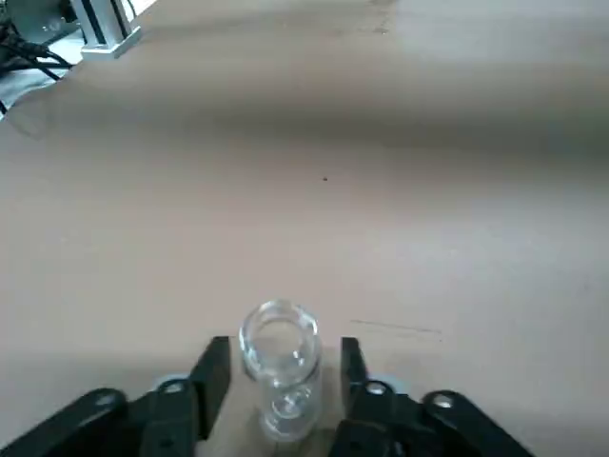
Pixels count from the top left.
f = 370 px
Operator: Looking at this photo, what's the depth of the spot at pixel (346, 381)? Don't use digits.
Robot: Twelve centimetres.
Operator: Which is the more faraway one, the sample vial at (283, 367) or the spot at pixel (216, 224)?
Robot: The spot at pixel (216, 224).
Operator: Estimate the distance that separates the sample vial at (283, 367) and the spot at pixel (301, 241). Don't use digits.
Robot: Twelve centimetres.
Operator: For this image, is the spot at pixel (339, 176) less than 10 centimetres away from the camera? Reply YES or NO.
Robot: NO.
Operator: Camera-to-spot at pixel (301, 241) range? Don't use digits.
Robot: Twenty-three centimetres.
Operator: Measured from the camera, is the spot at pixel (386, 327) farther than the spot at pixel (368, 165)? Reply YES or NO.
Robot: NO.
